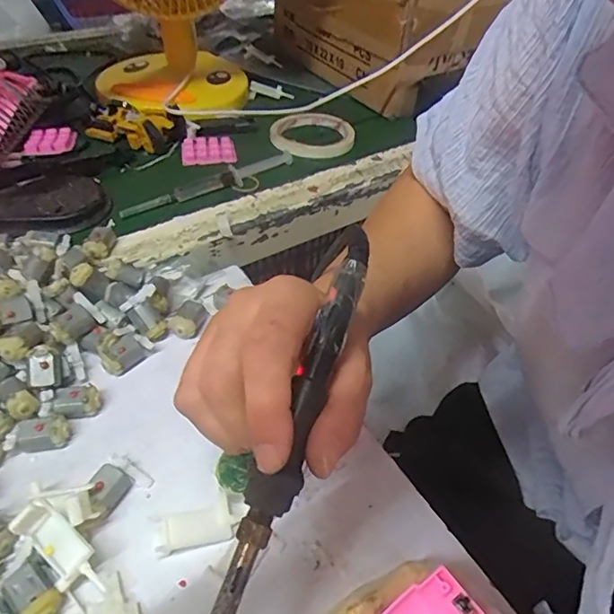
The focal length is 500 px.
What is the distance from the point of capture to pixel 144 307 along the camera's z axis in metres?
0.366

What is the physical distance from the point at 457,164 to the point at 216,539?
279 millimetres

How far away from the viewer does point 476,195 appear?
341mm

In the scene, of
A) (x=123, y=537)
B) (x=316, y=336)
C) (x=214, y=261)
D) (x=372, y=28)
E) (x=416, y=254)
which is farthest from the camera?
(x=372, y=28)

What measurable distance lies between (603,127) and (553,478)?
222 millimetres

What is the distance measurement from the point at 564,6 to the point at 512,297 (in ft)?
1.617

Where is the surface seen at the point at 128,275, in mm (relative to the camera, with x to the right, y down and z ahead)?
(-141, -25, 399)

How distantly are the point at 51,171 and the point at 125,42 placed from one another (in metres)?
0.437

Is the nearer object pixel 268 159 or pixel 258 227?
pixel 258 227

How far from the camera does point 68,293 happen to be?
0.381 metres

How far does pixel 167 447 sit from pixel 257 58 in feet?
2.023

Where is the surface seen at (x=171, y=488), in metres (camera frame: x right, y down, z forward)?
(-0.082, 0.109, 0.304)

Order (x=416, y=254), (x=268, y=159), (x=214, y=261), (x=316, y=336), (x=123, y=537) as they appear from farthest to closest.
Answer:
(x=268, y=159) > (x=214, y=261) > (x=416, y=254) > (x=123, y=537) > (x=316, y=336)

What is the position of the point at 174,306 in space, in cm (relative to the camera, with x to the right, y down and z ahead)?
(-10.6, 0.0, 40.5)

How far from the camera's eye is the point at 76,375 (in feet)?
1.152

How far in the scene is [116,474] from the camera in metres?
0.295

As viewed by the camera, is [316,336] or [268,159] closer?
[316,336]

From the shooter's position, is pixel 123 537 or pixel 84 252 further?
pixel 84 252

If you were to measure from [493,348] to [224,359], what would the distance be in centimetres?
60.5

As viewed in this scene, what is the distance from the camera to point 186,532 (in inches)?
10.79

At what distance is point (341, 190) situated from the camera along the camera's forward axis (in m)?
0.514

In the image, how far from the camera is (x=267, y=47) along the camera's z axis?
2.487ft

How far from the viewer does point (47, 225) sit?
45.3 cm
